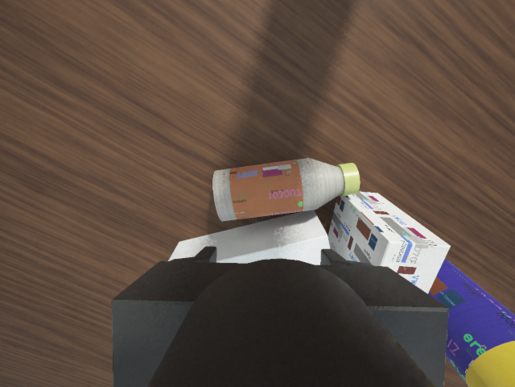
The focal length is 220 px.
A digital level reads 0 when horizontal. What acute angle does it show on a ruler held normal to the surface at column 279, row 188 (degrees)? Around 70°
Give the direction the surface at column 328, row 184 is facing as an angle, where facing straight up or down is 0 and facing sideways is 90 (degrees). Around 28°
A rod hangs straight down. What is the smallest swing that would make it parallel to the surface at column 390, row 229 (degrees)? Around 0°
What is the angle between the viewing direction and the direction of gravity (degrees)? Around 21°
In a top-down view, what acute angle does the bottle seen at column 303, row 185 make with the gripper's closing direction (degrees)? Around 9°
